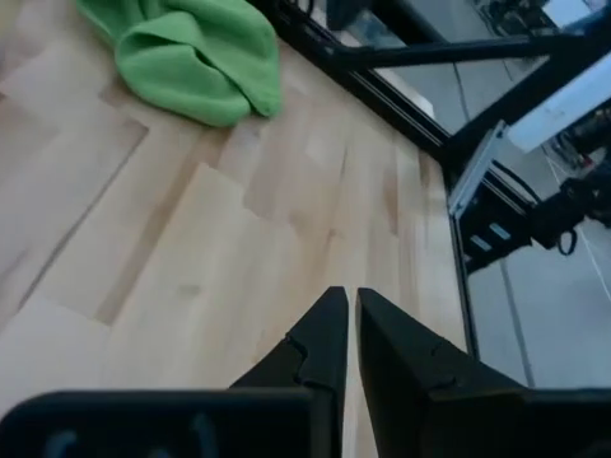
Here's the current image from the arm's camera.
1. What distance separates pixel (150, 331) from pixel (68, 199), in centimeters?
9.3 cm
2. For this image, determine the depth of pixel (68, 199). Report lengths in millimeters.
246 mm
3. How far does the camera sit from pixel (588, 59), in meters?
0.488 m
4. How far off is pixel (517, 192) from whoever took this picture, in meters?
0.710 m
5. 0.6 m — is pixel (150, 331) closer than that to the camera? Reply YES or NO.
YES
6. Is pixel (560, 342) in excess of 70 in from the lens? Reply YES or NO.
YES
